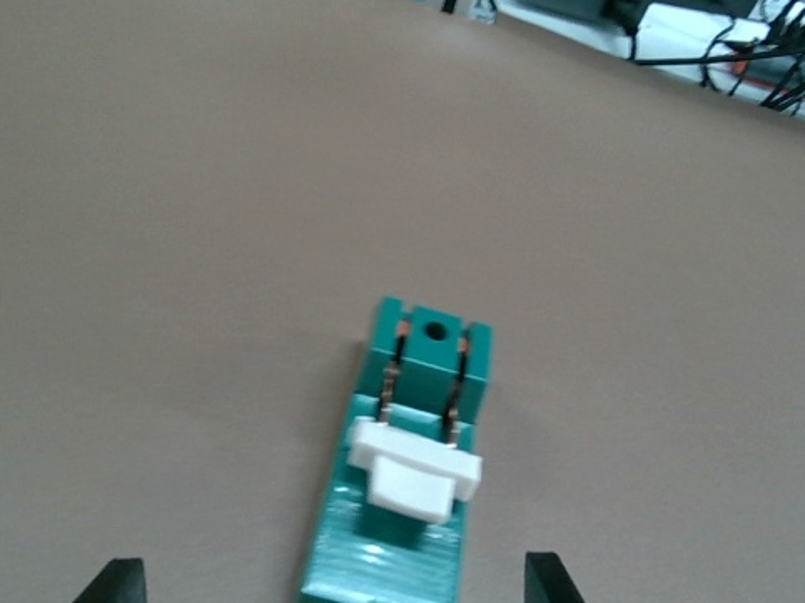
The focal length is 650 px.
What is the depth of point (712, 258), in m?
0.372
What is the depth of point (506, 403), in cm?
26.3
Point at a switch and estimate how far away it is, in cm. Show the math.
Location: (398, 486)
Edges: (333, 462), (465, 499)
Size in the image = sqrt((465 - 333)^2 + (499 - 462)^2) = 137 px
Physical size: about 4.0 cm
Distance from the camera = focal length * physical size / size in the image = 650 * 4.0 / 137 = 19.0 cm
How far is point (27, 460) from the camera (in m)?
0.203
